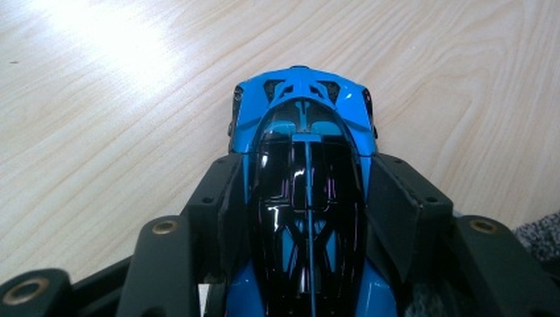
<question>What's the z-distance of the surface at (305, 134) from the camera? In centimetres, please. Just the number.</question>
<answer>10.2</answer>
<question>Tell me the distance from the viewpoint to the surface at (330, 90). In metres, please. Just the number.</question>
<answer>0.138</answer>
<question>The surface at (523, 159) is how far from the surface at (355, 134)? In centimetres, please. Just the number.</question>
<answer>10.6</answer>
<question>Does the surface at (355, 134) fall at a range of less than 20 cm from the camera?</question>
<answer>Yep</answer>
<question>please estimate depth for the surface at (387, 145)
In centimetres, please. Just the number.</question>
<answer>15.4</answer>
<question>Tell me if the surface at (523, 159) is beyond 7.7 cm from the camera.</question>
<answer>Yep</answer>
